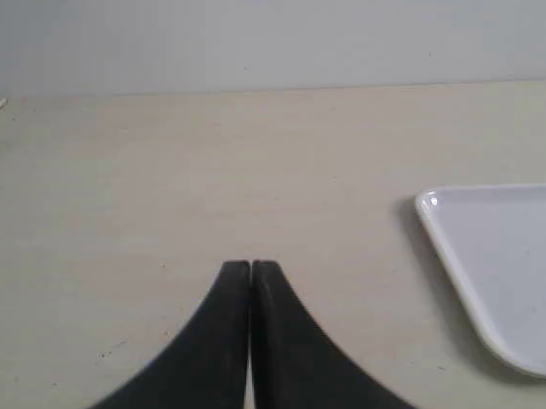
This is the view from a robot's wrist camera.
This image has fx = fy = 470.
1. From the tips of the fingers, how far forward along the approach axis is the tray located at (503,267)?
8.4 in
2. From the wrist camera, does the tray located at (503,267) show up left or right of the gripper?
right
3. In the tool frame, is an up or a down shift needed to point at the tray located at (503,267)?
down
